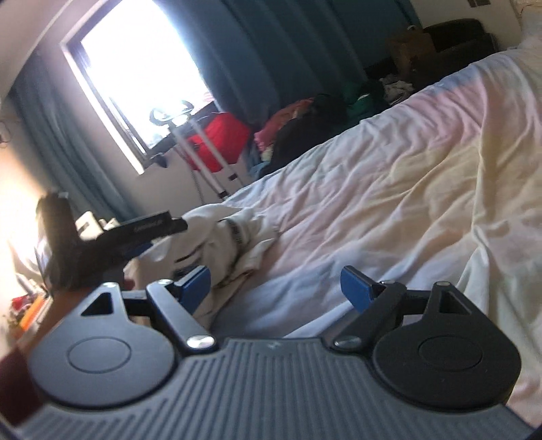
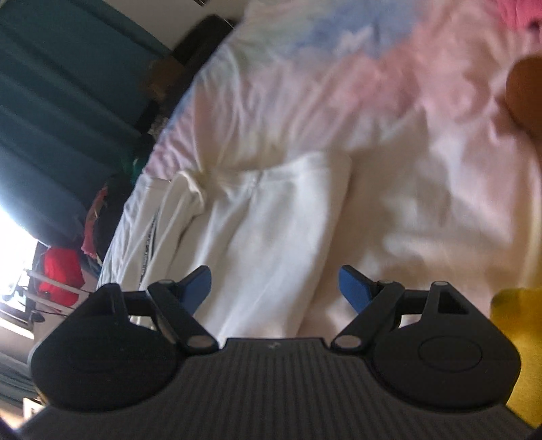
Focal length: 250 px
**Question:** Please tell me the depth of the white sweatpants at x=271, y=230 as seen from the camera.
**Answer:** 23.1 centimetres

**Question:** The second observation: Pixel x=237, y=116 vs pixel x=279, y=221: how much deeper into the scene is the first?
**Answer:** 18.6 centimetres

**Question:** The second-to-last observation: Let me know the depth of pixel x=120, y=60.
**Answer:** 137.6 centimetres

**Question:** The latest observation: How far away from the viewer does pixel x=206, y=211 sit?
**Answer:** 32.8 centimetres

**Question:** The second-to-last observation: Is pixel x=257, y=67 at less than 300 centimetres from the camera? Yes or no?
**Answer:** yes

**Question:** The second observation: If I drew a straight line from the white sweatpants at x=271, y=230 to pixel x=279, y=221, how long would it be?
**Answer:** 1.2 centimetres

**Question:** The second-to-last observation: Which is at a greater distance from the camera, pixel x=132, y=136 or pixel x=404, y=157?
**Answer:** pixel x=132, y=136

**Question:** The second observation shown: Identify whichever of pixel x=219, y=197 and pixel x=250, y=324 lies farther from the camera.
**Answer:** pixel x=219, y=197

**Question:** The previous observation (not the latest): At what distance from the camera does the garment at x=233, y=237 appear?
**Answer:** 39.1 centimetres

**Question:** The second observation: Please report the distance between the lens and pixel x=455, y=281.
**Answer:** 11.8 centimetres

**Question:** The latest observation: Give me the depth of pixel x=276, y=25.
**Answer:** 49.2 centimetres

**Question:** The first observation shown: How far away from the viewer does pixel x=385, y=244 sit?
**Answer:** 28.6 centimetres

